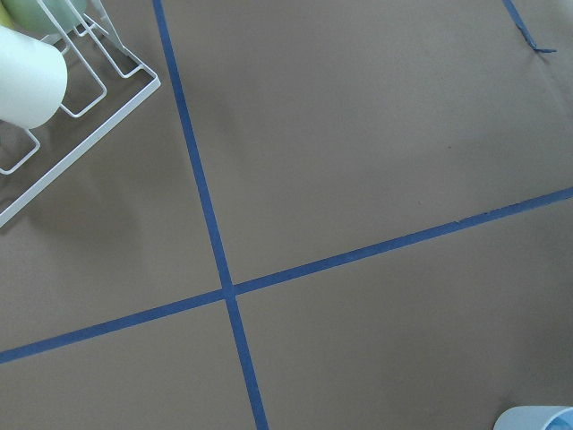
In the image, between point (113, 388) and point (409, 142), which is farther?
point (409, 142)

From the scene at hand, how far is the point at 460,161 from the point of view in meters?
0.433

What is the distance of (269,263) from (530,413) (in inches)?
9.70

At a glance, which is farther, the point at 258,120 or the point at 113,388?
the point at 258,120

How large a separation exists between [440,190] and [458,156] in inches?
1.76

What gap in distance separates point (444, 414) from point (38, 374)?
0.361 meters

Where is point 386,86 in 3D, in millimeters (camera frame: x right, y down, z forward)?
(109, -144, 456)

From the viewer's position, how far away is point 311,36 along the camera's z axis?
18.63 inches

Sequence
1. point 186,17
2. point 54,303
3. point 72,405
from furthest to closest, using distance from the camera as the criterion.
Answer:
point 186,17, point 54,303, point 72,405

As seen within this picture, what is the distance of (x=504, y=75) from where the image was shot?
46.3 centimetres

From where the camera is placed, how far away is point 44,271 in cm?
39.4

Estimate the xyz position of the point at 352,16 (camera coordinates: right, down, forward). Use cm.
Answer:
(7.6, -23.2, 48.2)

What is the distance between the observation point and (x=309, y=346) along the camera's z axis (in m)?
0.379

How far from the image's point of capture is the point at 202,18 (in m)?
0.477

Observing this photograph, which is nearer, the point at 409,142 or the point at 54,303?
the point at 54,303

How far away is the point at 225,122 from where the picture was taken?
0.441m

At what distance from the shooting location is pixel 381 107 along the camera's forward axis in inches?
17.69

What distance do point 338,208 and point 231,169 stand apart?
11.6cm

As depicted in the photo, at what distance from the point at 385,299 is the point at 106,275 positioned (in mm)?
264

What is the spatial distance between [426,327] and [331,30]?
0.338 m

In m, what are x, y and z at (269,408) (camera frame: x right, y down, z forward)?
(-0.015, 0.168, 0.364)

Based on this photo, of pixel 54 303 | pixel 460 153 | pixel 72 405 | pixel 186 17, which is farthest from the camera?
pixel 186 17

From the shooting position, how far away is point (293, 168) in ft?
1.403
